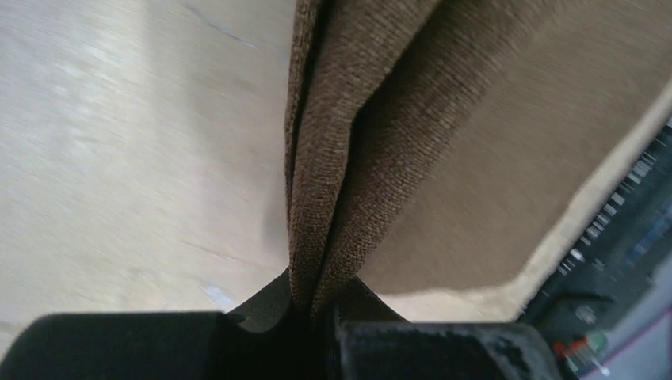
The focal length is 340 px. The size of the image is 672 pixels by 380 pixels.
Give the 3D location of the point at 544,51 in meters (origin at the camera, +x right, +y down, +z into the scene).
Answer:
(0.100, -0.070, 0.166)

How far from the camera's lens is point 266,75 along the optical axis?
13.9 centimetres

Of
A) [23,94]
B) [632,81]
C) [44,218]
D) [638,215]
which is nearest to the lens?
[23,94]

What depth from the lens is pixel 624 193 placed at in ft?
0.80

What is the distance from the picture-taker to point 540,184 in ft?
0.71

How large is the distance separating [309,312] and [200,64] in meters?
0.10

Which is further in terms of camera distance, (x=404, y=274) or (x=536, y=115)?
(x=404, y=274)

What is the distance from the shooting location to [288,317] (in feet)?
0.26

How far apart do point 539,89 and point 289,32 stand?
5.23 inches

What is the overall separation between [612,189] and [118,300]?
0.32 meters

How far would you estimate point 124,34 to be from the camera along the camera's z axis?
12.0cm

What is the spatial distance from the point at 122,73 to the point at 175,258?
9.2 centimetres

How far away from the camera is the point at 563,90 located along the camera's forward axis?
18.3 centimetres

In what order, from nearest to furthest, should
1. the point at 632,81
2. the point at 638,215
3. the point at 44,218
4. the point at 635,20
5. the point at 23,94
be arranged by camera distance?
1. the point at 23,94
2. the point at 44,218
3. the point at 635,20
4. the point at 632,81
5. the point at 638,215

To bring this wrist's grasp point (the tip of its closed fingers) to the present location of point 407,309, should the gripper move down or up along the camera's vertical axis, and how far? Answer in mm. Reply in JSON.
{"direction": "down", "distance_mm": 61}

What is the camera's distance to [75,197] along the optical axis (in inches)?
5.72

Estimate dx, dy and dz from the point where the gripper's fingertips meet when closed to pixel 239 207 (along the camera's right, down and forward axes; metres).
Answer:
(-0.043, -0.018, 0.021)

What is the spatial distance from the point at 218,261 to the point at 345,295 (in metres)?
0.11

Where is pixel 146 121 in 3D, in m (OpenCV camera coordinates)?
(-0.079, -0.029, 0.137)

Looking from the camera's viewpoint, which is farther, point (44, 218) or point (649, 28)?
point (649, 28)

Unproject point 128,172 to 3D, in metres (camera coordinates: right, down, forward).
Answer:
(-0.092, -0.009, 0.146)

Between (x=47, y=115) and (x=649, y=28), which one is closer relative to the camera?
(x=47, y=115)

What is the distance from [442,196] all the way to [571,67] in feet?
0.31

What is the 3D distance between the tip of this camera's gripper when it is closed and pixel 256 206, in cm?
4.6

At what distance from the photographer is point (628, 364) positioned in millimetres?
415

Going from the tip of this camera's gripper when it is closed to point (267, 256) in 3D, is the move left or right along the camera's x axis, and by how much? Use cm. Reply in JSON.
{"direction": "left", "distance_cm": 3.3}

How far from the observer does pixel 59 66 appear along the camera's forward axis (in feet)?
0.39
